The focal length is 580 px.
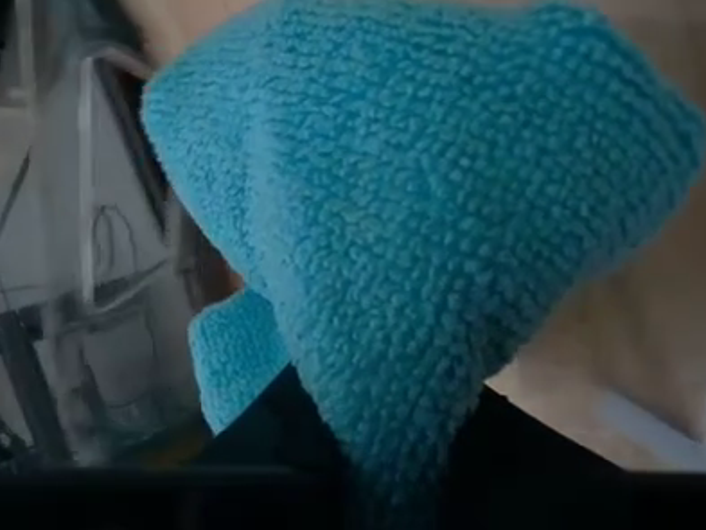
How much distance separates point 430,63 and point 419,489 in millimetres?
53

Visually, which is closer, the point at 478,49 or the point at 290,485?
the point at 290,485

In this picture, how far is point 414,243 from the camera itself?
71 mm

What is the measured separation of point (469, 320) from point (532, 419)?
1.4cm

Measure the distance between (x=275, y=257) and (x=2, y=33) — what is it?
319.8 cm

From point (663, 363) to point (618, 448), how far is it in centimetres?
2.6

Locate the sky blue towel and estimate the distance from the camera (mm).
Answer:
[379, 423], 69 mm

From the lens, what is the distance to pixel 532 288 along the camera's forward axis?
0.073 metres

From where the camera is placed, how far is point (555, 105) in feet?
0.243

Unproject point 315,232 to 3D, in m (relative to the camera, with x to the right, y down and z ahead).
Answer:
(-0.005, -0.004, 0.074)

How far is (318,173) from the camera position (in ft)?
0.247

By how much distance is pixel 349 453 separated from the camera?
68 mm

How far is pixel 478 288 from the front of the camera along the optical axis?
71 millimetres

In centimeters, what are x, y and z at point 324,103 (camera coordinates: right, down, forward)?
(-0.4, -2.1, 7.7)

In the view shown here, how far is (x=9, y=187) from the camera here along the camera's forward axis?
285.2cm

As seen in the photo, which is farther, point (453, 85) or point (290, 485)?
point (453, 85)

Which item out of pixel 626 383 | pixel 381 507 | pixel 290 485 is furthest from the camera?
pixel 626 383

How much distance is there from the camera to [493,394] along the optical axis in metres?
0.077
